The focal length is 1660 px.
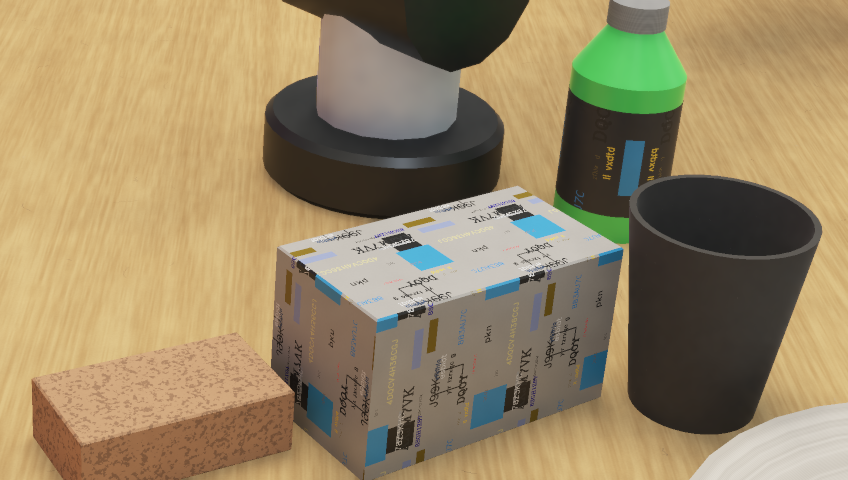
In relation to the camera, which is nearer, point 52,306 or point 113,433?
point 113,433

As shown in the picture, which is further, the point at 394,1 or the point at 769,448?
the point at 394,1

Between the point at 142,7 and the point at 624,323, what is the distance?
48.0cm

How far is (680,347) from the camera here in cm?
67.8

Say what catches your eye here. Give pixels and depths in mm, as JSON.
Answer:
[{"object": "bottle", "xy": [619, 117], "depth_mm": 824}]

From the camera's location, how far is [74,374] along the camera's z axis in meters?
0.647

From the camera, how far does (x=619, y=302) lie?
79.8 cm

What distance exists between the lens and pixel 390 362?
627 mm

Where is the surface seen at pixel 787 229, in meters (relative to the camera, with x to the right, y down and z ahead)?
(0.154, -0.004, 0.705)

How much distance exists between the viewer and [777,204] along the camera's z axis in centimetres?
70.8

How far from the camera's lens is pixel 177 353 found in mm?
668

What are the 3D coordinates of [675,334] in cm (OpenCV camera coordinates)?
(10.2, 3.8, 67.6)

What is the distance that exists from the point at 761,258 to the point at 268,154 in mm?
321

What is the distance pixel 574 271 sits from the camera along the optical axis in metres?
0.672

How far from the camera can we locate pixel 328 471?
652mm

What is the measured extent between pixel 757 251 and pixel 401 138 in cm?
22.1

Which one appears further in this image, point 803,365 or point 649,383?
point 803,365

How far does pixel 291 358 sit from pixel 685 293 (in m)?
0.160
